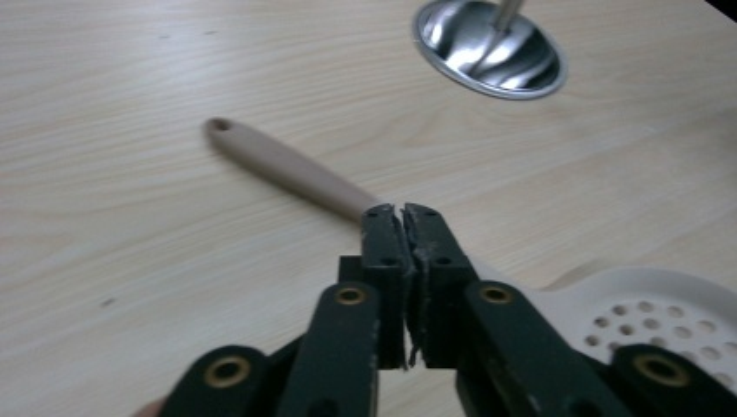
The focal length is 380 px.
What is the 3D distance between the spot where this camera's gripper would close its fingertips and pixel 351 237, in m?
0.108

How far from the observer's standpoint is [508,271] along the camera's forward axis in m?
0.228

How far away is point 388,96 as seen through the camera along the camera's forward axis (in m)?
0.288

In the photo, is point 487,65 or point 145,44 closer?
point 145,44

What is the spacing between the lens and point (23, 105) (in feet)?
0.735

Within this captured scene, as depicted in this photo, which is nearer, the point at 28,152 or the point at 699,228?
the point at 28,152

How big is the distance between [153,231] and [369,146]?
5.50 inches

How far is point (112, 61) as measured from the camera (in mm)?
255

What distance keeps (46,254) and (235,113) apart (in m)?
0.130

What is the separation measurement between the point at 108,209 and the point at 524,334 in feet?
0.710

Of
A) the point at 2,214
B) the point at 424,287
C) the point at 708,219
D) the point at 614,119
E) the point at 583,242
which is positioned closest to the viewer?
the point at 424,287

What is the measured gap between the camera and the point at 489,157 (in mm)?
276

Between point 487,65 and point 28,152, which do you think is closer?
point 28,152

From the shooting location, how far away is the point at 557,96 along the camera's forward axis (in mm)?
331

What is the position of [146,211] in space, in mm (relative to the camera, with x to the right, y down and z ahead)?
(-121, 1, 204)

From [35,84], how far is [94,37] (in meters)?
0.055

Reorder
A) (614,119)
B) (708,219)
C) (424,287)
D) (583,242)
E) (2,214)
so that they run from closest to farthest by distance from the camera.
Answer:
1. (424,287)
2. (2,214)
3. (583,242)
4. (708,219)
5. (614,119)

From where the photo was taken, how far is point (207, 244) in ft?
0.659

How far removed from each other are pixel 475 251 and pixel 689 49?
1.357 ft

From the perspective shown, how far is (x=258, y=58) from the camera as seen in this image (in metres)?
0.284

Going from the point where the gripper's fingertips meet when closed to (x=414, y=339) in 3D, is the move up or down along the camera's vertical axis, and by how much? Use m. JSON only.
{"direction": "down", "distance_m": 0.020}

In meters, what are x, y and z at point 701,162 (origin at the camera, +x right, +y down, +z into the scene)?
(0.286, -0.040, 0.321)

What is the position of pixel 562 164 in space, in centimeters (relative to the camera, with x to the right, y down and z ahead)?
(14.7, -3.4, 28.6)

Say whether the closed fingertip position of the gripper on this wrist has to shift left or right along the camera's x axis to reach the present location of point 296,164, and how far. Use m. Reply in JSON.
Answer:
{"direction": "left", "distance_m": 0.053}

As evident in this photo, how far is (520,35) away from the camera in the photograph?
354 millimetres

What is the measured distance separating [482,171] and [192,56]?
0.225m

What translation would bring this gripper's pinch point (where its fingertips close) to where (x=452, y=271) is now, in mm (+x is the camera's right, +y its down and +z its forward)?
(7, 5, -37)
